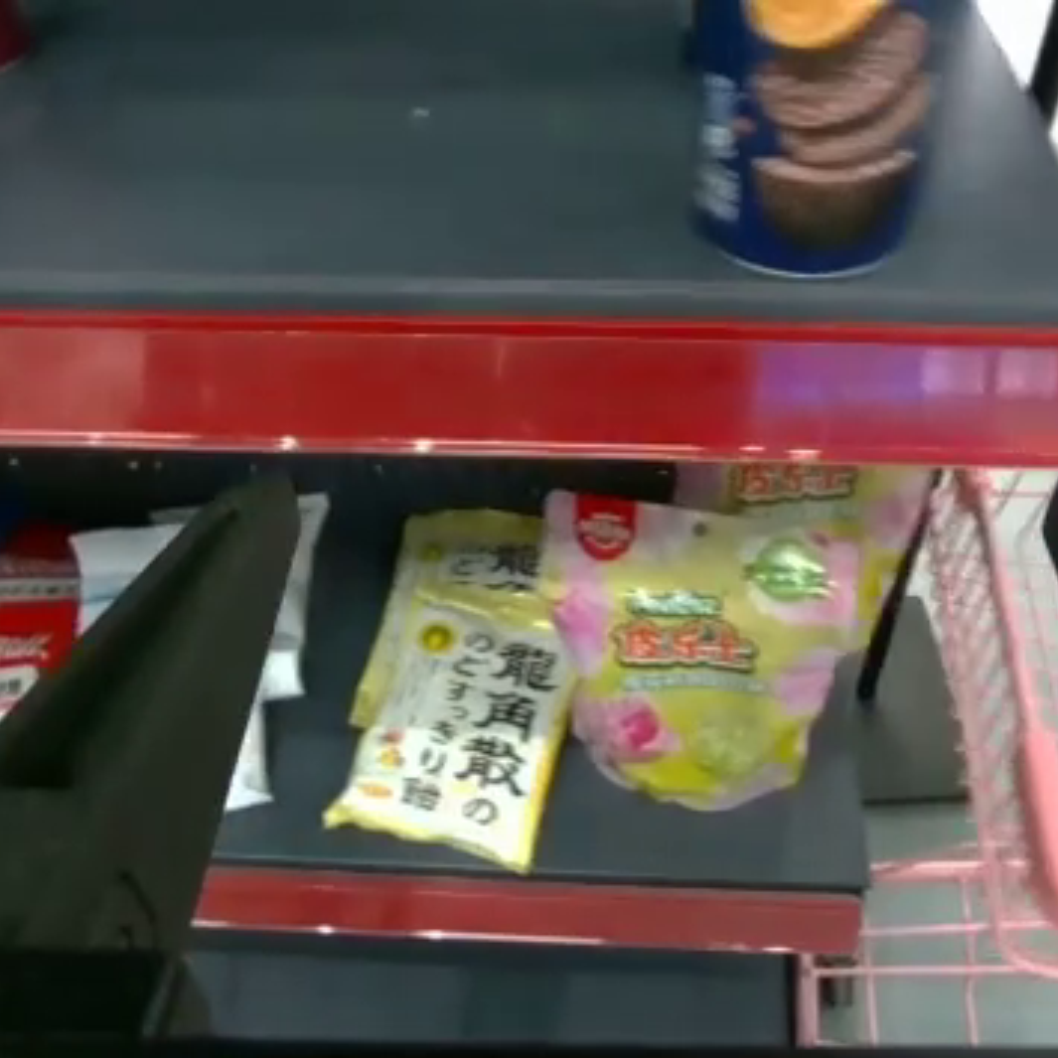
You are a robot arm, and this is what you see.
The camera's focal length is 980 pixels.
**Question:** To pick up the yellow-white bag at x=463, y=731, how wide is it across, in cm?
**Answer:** 12.0 cm.

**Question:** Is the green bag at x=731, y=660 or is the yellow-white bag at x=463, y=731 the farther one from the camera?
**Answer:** The yellow-white bag.

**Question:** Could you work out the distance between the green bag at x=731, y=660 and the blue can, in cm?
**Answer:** 33.3 cm.

